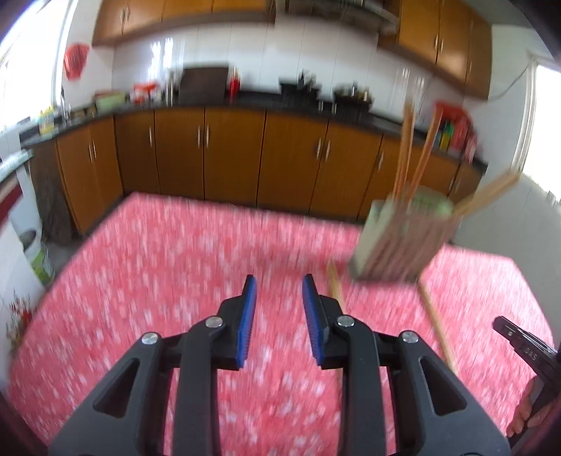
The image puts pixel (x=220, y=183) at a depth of one hundred forty-four centimetres.
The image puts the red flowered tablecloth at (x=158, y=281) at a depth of twenty-six centimetres.
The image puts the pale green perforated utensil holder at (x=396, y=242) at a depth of twenty-six centimetres.
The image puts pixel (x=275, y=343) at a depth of twenty-two centimetres.
